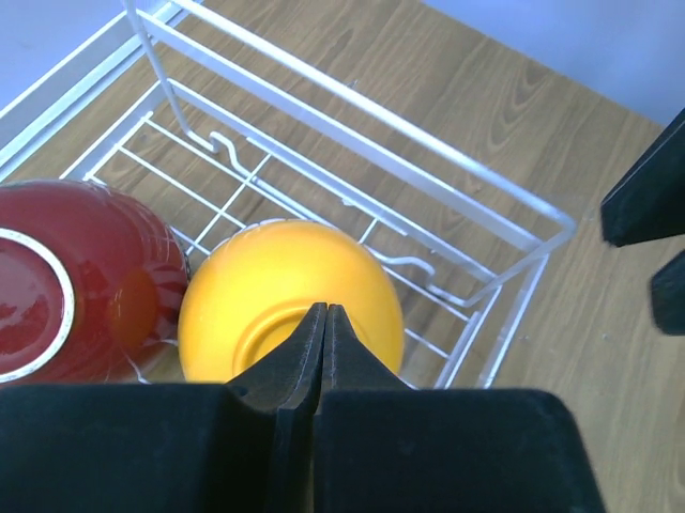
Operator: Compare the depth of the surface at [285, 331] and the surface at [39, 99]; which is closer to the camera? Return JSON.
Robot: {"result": "surface at [285, 331]"}
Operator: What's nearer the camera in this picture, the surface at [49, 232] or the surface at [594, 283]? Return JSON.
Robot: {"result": "surface at [49, 232]"}
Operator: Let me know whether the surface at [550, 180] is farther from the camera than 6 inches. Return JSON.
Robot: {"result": true}
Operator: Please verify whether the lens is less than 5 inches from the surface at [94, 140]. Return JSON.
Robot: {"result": false}
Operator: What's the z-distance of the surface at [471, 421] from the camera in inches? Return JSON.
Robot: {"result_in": 1.3}
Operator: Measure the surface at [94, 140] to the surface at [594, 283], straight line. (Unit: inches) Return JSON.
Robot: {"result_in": 15.8}
